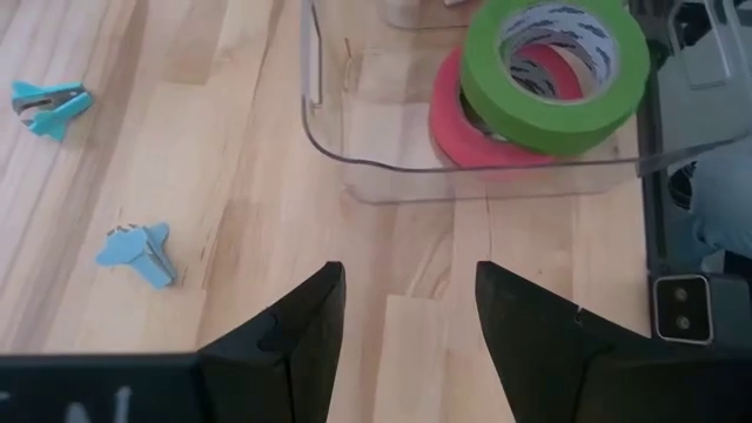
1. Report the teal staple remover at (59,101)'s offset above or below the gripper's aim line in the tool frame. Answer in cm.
Up: 3.7 centimeters.
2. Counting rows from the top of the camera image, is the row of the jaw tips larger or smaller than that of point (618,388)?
Smaller.
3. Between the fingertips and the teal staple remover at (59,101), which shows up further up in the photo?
The teal staple remover at (59,101).
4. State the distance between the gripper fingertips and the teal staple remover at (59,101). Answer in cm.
About 38.1 centimeters.
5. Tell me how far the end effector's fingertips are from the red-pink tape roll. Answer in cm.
About 21.4 centimeters.
